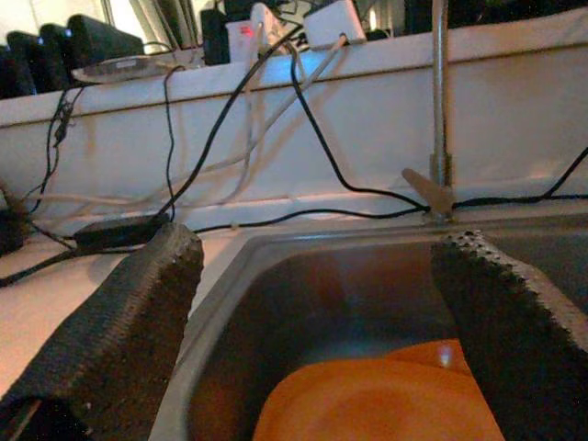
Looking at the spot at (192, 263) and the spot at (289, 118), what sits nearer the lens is the spot at (192, 263).
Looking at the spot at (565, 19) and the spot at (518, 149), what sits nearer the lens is the spot at (565, 19).
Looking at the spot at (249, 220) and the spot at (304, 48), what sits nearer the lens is the spot at (304, 48).
